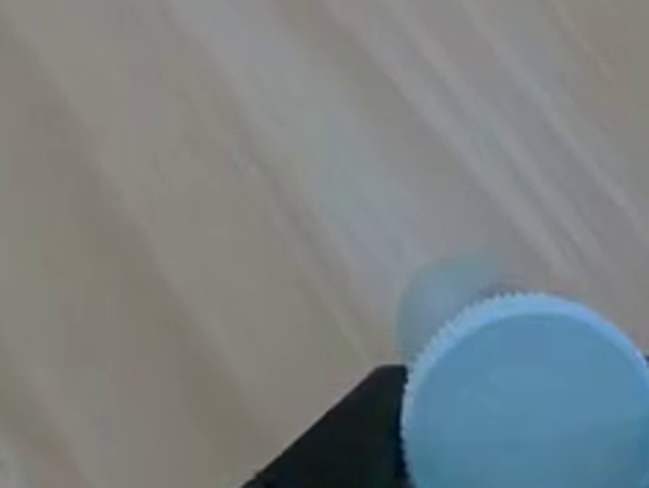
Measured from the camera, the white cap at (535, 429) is 84 millimeters away.
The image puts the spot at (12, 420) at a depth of 183 millimeters.
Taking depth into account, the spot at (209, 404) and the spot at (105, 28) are 80 millimeters apart.
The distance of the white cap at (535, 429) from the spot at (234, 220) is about 108 millimeters.
